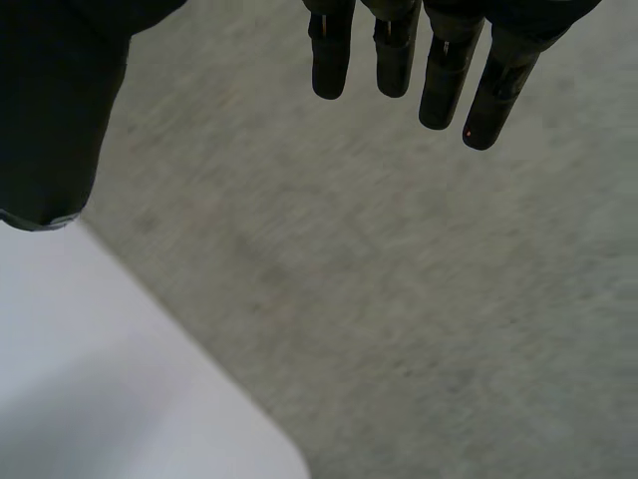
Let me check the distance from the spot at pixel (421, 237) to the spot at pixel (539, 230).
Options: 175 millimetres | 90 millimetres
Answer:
175 millimetres
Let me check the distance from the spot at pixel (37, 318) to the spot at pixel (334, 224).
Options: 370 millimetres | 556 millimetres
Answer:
370 millimetres
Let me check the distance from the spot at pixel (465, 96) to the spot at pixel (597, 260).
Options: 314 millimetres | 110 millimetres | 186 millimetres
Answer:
314 millimetres
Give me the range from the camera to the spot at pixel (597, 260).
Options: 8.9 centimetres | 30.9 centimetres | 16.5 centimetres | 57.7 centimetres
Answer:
57.7 centimetres
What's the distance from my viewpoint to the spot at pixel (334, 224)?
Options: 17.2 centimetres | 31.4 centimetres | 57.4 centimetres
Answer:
57.4 centimetres
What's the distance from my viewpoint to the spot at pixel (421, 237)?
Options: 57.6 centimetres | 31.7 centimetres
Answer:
57.6 centimetres
